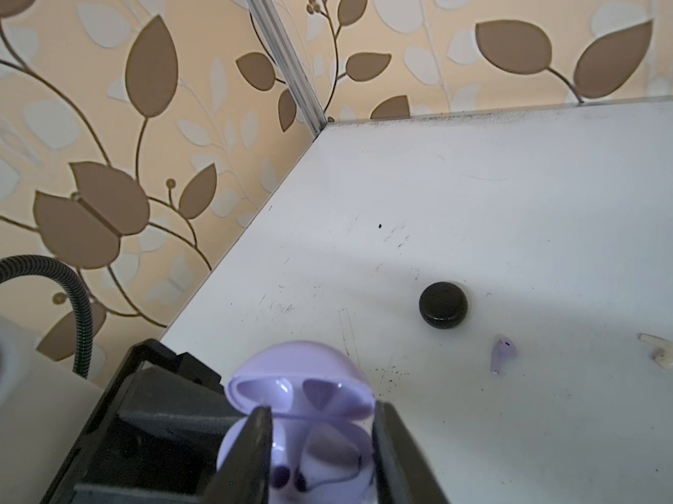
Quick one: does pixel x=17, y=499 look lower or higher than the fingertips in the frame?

lower

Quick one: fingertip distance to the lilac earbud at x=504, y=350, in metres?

0.292 metres

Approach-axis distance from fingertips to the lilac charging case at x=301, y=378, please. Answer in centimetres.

1.3 centimetres

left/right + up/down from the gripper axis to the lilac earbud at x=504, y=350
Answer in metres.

right by 0.174 metres; down by 0.154 metres

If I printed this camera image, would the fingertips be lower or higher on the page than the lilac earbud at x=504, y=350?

lower

